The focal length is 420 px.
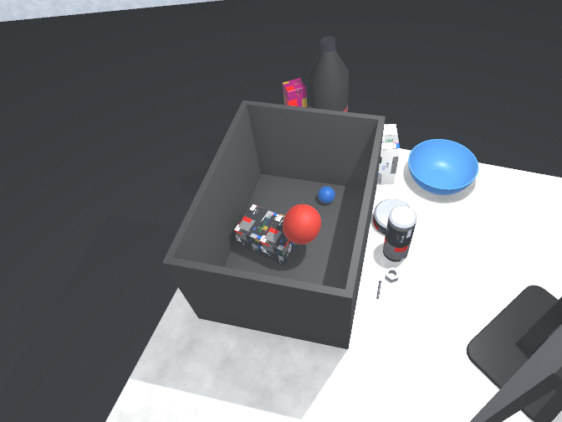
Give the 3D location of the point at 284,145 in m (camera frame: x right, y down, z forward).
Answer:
(0.009, -0.148, 0.954)

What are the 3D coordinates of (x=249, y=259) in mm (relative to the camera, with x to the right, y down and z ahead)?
(-67, 105, 914)

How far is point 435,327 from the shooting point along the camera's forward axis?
0.78 metres

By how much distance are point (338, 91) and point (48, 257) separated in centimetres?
171.1

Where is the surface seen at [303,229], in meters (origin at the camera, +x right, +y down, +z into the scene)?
(0.044, 0.034, 0.799)

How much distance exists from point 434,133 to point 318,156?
5.073 feet

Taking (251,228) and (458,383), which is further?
(251,228)

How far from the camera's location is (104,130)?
2540 mm

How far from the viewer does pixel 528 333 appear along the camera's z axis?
0.69 metres

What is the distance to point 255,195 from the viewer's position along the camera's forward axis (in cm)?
102.0

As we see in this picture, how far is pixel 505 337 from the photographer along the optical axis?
747mm

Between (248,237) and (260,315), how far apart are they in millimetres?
186

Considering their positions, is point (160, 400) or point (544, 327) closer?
point (544, 327)

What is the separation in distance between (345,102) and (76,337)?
1489 mm

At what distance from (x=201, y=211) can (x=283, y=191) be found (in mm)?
304

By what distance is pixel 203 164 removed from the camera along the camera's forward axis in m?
2.29

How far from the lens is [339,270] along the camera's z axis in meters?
0.88

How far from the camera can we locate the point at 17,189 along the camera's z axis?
91.14 inches

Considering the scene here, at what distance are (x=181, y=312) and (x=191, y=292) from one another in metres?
0.14

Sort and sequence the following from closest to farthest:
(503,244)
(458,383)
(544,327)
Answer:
1. (544,327)
2. (458,383)
3. (503,244)

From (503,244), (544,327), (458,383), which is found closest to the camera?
(544,327)

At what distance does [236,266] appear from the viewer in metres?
0.91
